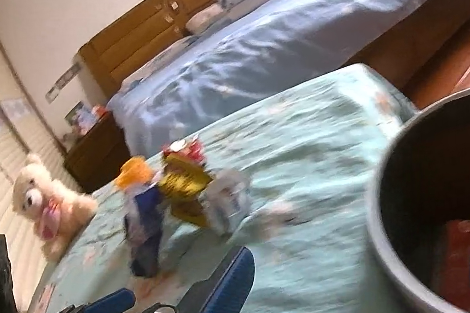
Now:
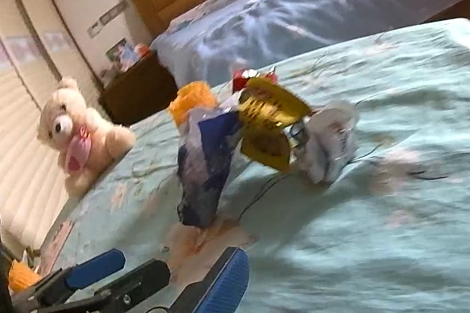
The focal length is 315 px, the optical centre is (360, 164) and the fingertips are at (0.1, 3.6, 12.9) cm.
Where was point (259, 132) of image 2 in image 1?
[178, 199]
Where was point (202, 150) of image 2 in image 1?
[139, 217]
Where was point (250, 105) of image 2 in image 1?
[168, 179]
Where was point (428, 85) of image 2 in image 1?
[309, 140]
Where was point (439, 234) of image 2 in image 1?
[301, 267]
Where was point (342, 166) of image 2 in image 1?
[240, 220]
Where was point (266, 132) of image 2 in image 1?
[182, 199]
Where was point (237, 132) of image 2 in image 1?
[163, 201]
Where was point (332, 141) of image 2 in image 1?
[224, 203]
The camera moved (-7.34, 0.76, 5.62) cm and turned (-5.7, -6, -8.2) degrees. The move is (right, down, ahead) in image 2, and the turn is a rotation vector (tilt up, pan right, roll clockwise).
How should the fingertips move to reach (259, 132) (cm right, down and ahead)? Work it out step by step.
In image 1: (178, 199)
Lens distortion: too large to triangulate
Estimated depth: about 23.3 cm
Right of the camera: about -7.8 cm
Down from the camera: about -2.5 cm
From the fingertips = (right, down, depth) - fingertips = (-7.8, -2.5, 23.3) - (0.1, 3.6, 12.9) = (-7.9, -6.1, 10.4) cm
Would closing now pinch that exact spot? no
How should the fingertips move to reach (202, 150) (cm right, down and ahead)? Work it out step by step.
In image 1: (139, 217)
Lens distortion: too large to triangulate
Estimated depth: about 22.1 cm
Right of the camera: about -12.1 cm
Down from the camera: about -1.1 cm
From the fingertips = (right, down, depth) - fingertips = (-12.1, -1.1, 22.1) - (0.1, 3.6, 12.9) = (-12.2, -4.7, 9.2) cm
Would closing now pinch that exact spot? no
